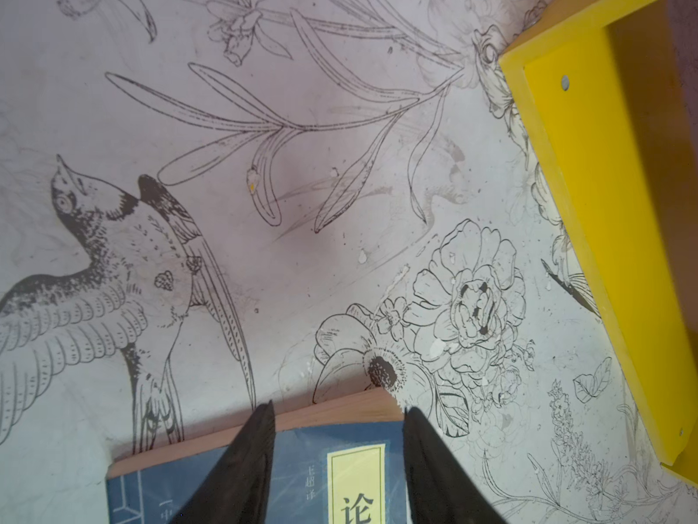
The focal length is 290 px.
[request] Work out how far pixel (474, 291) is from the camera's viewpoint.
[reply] 0.21 meters.
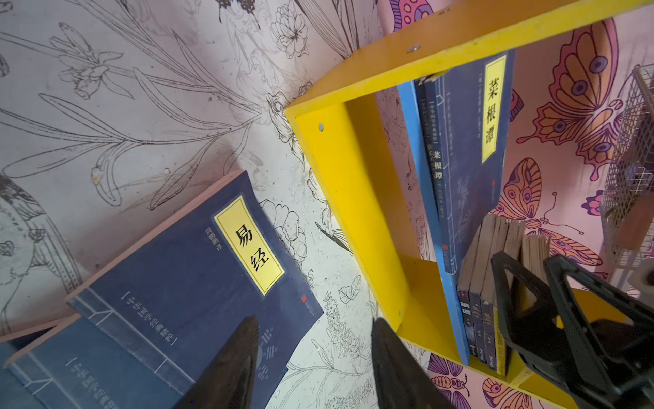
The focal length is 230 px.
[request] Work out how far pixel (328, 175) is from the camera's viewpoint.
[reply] 0.32 meters.
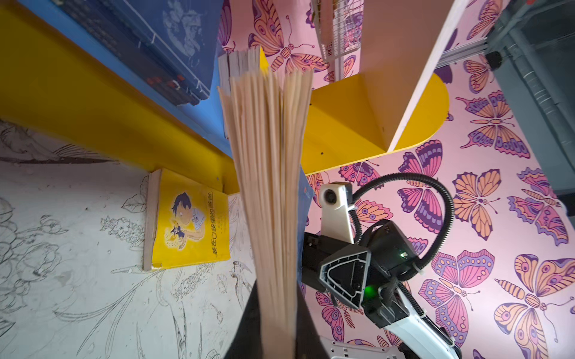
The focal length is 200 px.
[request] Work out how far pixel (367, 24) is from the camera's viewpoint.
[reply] 0.35 meters.
